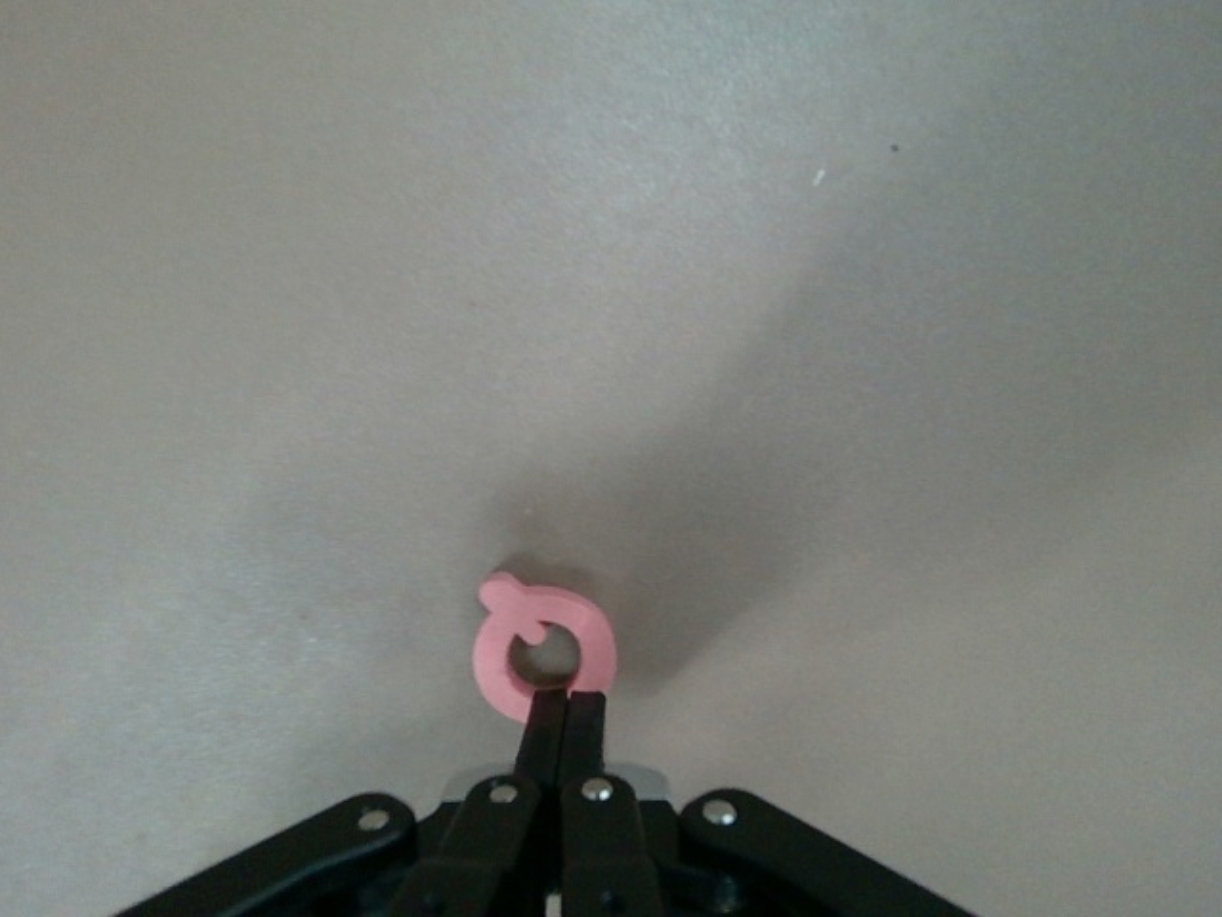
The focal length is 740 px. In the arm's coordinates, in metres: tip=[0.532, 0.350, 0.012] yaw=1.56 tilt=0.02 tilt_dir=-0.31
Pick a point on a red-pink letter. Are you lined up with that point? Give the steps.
Red-pink letter: at (539, 652)
Where the gripper would land: (570, 701)
Error right in the image ≈ -0.007 m
Error up in the image ≈ 0.012 m
Image right, in the arm's axes = (cos(yaw), sin(yaw)) = (cos(1.56), sin(1.56)) = (0.011, 1.000)
Image up, in the arm's axes = (-sin(yaw), cos(yaw)) = (-1.000, 0.011)
Move = error right · image right + error up · image up = -0.007 · (0.011, 1.000) + 0.012 · (-1.000, 0.011) = (-0.012, -0.007) m
Goal = tip + move = (0.532, 0.350) + (-0.012, -0.007) = (0.520, 0.343) m
Distance to move = √((-0.012)² + (-0.007)²) = 0.014 m
Lined up (within 0.02 m)? 0.014 < 0.02, so yes
